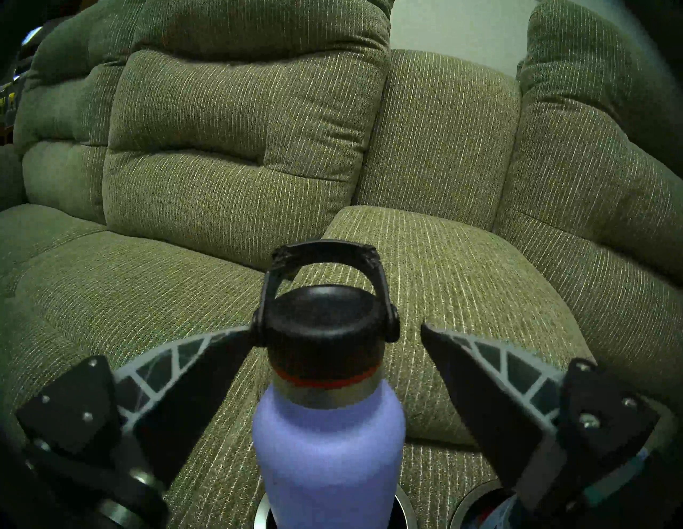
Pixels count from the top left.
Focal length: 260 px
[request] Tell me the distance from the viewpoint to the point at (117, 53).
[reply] About 0.452 m
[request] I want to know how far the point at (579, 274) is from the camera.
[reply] About 0.376 m
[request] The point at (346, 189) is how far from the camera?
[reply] About 0.481 m
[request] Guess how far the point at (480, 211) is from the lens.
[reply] About 0.510 m
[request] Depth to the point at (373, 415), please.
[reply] About 0.099 m
